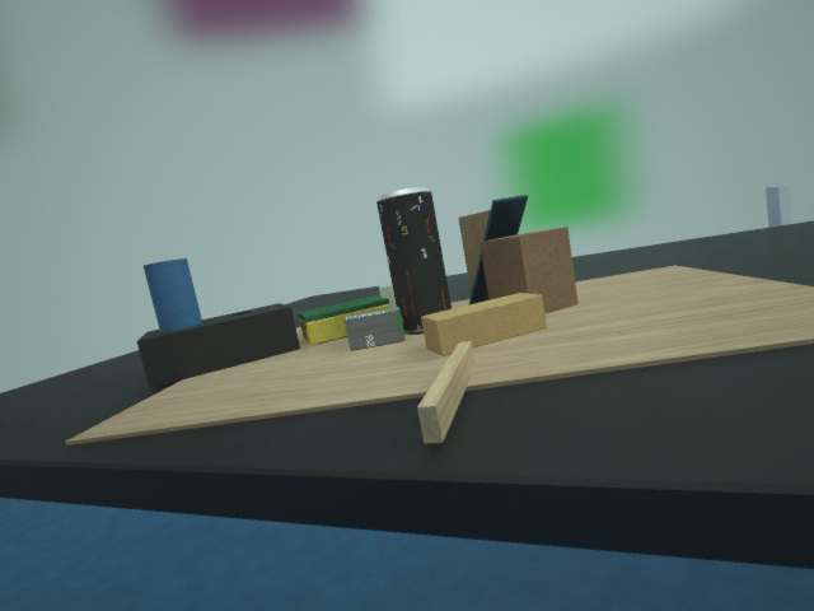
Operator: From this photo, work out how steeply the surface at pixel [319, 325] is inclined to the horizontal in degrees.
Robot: 88
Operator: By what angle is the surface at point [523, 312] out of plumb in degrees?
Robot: 0
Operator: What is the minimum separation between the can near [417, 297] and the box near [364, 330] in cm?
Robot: 0.5
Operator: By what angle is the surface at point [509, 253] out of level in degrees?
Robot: 90
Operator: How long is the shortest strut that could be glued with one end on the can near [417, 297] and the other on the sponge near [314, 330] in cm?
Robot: 3.5
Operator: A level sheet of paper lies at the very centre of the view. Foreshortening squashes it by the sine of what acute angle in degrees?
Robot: 8
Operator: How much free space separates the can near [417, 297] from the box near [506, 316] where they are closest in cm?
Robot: 5.4
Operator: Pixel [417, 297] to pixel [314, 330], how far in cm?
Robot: 12.2
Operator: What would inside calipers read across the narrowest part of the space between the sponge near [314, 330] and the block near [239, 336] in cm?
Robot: 1.1
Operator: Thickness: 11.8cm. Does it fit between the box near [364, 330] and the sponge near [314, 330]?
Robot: nope
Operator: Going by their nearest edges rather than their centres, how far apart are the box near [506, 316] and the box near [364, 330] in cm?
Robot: 4.9
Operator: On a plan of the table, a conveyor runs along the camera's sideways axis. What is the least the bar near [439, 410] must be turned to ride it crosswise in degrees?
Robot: 17
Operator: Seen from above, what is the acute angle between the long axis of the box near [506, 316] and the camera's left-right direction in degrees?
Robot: 19
